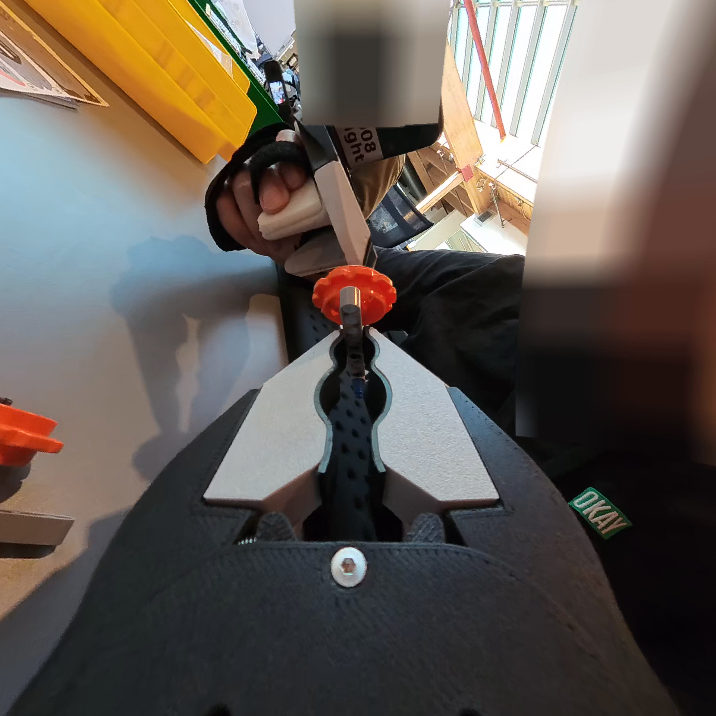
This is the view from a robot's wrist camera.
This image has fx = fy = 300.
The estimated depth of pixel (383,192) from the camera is 0.958 metres.
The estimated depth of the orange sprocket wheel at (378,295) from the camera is 0.138 metres.
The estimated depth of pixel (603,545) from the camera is 0.241 metres.
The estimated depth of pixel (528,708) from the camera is 0.037 metres.
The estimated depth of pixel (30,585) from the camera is 0.094 metres.
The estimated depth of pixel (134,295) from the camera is 0.190 metres.
